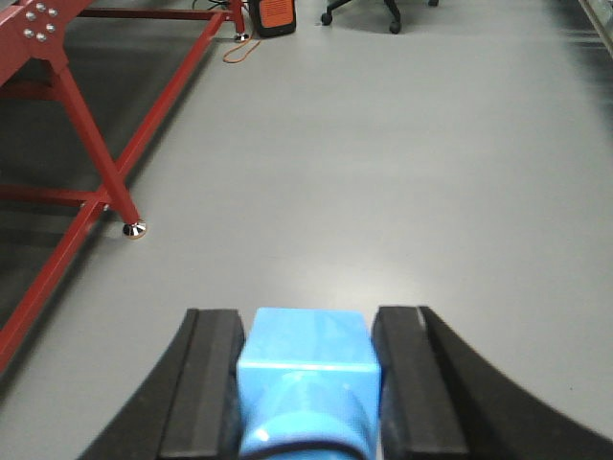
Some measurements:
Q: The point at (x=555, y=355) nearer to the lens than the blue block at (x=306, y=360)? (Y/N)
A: N.
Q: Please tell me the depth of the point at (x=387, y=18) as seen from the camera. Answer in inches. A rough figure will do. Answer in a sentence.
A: The distance from the camera to the point at (x=387, y=18) is 104 inches.
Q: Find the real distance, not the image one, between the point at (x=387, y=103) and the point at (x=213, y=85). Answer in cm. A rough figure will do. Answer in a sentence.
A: The direct distance between the point at (x=387, y=103) and the point at (x=213, y=85) works out to 83 centimetres.
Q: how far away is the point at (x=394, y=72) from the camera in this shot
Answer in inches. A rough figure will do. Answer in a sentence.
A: The range from the camera to the point at (x=394, y=72) is 90 inches.
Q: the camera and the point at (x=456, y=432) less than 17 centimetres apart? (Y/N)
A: Y.
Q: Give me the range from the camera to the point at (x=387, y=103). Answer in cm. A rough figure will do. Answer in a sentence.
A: The camera sees the point at (x=387, y=103) at a depth of 210 centimetres.
